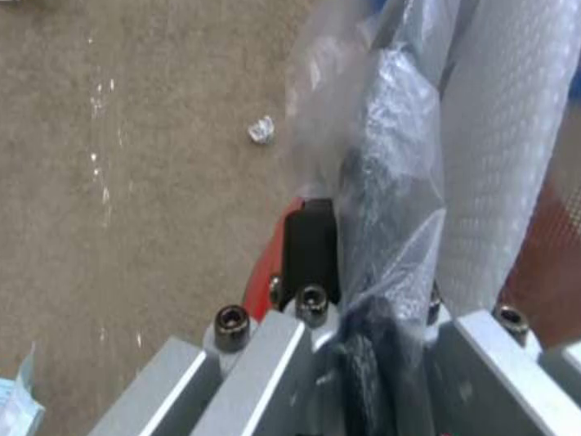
estimated 3D distance, the surface at (57, 244) to the surface at (263, 11) = 14.3 inches
viewer distance to the surface at (186, 141) = 19.5 inches
the surface at (185, 193) distance to camera = 18.7 inches
the surface at (221, 264) distance from viewpoint = 18.0 inches
lens-to-surface at (57, 244) distance = 16.8 inches
nearest pick (the surface at (47, 191), the surface at (263, 11)) = the surface at (47, 191)
